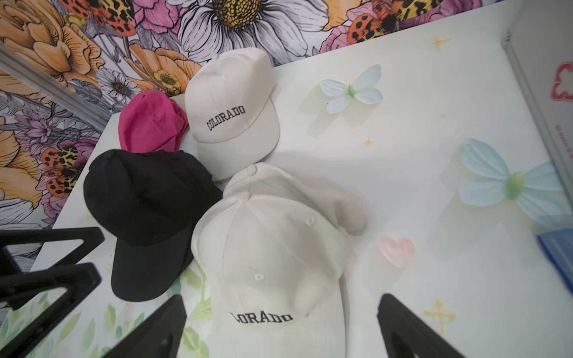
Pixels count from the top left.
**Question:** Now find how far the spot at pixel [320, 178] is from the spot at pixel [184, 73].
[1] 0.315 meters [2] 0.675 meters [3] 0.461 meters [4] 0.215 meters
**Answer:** 3

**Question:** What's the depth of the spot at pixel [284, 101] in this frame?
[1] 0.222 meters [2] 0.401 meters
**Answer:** 2

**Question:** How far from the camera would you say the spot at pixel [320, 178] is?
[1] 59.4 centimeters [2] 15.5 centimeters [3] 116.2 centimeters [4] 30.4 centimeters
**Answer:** 4

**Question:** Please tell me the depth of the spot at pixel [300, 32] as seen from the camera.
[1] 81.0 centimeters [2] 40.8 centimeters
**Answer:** 2

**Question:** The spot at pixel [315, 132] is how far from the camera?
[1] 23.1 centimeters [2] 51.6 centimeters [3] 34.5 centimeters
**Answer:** 3

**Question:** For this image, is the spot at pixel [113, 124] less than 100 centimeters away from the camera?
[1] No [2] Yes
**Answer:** 2

